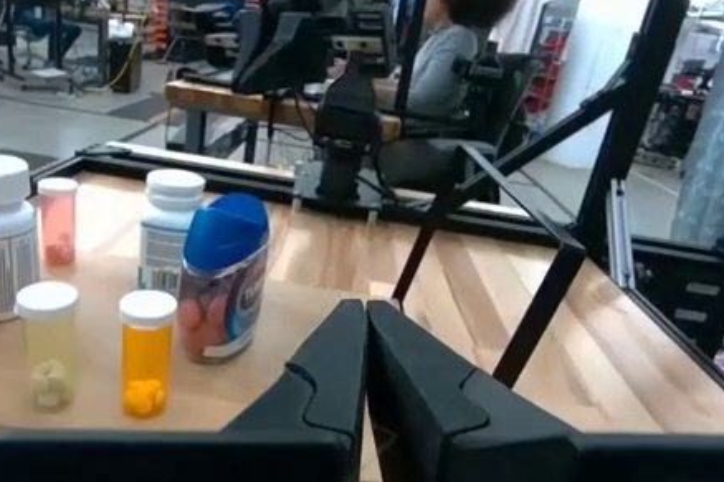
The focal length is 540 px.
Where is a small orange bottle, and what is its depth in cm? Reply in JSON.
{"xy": [146, 306], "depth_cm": 25.6}
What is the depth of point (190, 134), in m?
1.809
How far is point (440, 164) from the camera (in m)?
0.739
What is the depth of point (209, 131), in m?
1.907
